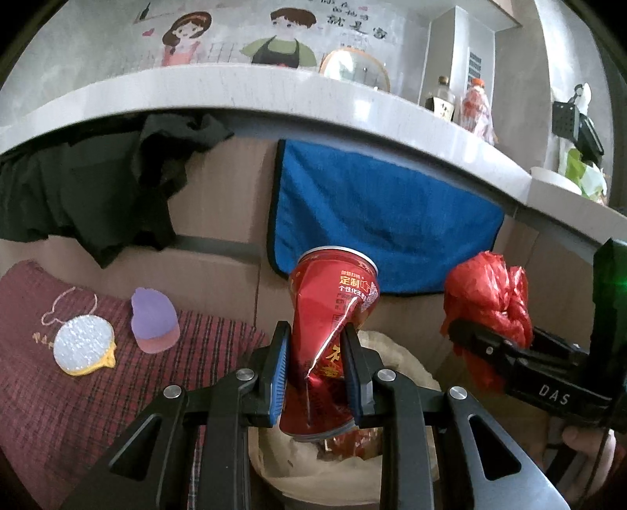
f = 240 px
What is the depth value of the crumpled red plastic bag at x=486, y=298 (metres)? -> I'd say 0.125 m.
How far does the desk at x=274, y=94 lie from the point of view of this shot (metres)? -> Its depth is about 0.195 m.
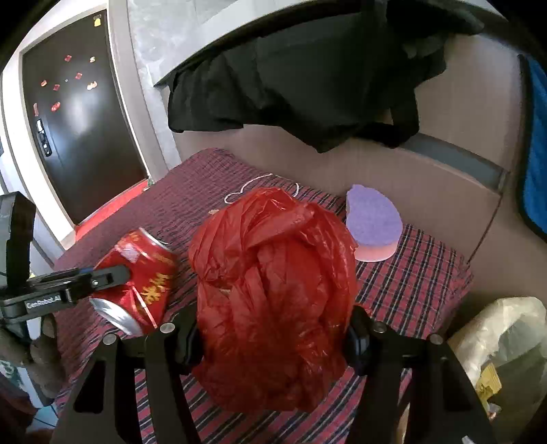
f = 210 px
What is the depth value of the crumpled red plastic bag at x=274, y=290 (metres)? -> I'd say 0.071 m.
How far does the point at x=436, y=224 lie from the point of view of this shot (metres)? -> Its depth is about 0.200 m.
